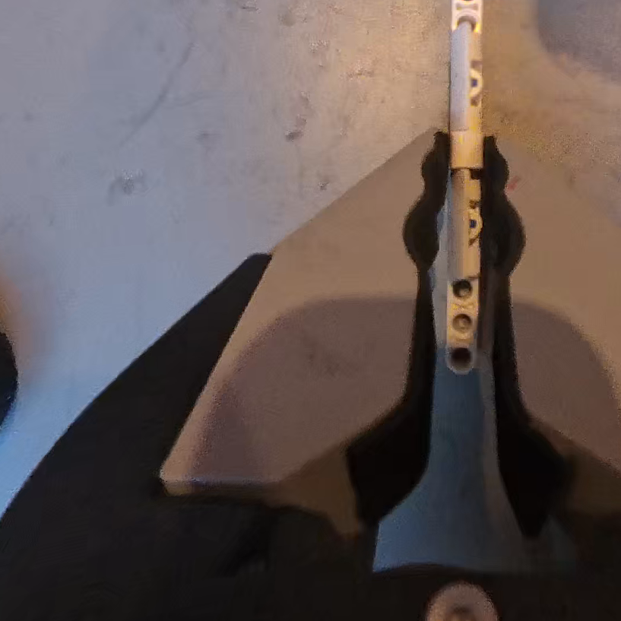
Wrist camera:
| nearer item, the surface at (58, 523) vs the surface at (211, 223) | the surface at (58, 523) |
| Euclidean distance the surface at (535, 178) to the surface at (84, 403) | 4.7 in |
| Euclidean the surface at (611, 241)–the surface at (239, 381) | 2.3 in |
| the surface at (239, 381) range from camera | 3.3 in |
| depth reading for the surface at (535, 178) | 4.1 in |
